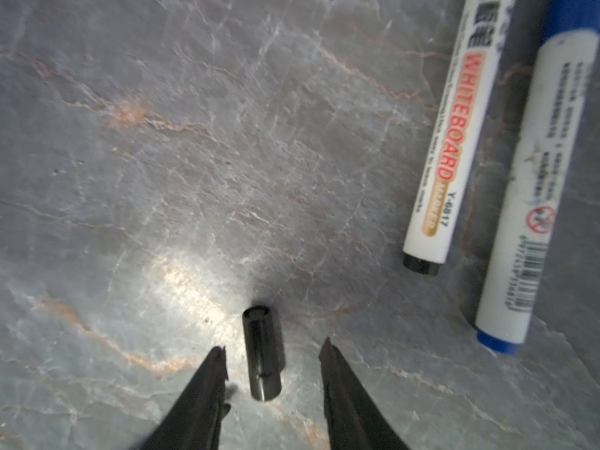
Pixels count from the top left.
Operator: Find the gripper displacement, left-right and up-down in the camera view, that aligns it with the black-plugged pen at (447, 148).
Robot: right: 61 mm, up: 68 mm
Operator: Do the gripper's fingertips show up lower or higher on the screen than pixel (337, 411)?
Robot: higher
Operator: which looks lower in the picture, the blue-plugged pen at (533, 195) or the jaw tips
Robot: the jaw tips
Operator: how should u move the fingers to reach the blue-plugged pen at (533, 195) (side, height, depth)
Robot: right: 89 mm, up: 55 mm, forward: 17 mm
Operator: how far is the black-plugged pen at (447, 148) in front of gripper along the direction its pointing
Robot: 25 mm
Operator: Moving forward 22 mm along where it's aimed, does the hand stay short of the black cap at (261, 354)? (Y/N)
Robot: N
